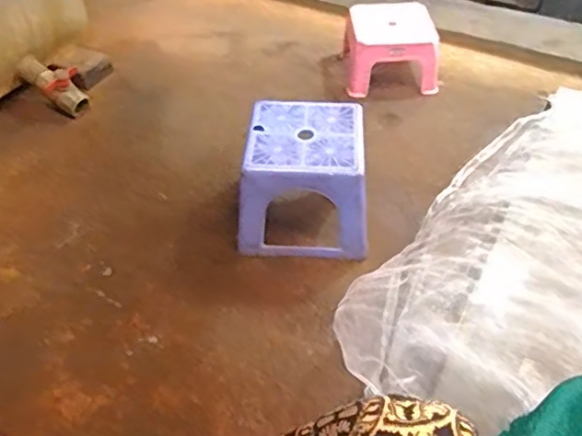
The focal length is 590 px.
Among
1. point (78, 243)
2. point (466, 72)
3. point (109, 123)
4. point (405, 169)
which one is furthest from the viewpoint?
point (466, 72)

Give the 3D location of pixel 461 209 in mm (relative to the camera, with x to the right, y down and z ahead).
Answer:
(300, -16, 1029)

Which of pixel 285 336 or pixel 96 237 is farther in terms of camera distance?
pixel 96 237

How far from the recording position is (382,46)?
4.850ft

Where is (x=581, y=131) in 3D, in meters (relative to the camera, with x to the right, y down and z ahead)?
(0.600, -0.178, 1.202)

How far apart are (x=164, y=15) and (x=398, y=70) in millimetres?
827

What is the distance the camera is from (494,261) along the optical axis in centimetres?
95.7

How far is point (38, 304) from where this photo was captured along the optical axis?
1.099m

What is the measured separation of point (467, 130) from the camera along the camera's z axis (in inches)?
57.55

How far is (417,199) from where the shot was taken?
4.208 feet

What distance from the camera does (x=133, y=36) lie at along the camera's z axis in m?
1.799

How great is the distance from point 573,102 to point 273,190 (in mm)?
717

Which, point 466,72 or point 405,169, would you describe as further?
point 466,72

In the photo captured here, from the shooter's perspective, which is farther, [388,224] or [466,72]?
[466,72]

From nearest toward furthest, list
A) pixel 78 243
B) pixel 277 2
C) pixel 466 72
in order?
pixel 78 243
pixel 466 72
pixel 277 2

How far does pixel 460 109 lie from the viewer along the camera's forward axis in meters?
1.528

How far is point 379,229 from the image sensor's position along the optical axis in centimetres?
122.7

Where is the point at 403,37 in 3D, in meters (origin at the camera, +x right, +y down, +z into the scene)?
(0.295, -0.473, 1.523)

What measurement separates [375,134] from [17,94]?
37.56 inches

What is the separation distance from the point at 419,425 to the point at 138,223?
98.8 cm

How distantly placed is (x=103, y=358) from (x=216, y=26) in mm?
1241

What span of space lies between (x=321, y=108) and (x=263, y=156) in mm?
189

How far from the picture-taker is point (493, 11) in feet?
6.361
